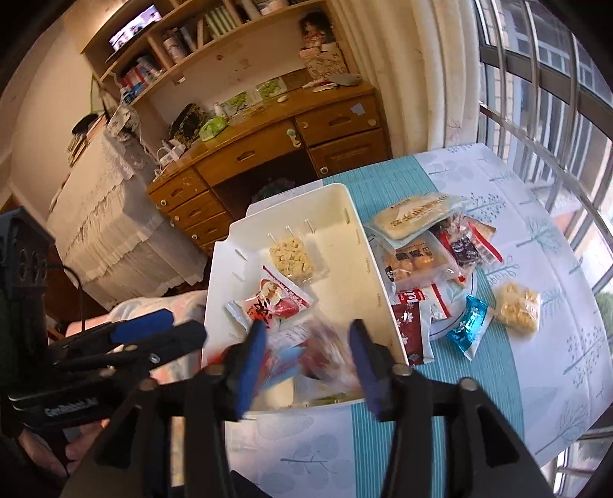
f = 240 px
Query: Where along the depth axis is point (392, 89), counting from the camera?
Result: 56.0 centimeters
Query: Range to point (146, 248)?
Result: 116.1 centimeters
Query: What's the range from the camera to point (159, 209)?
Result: 114.2 centimeters
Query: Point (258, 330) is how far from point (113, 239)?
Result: 151.0 centimeters
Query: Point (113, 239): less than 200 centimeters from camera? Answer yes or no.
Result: Yes
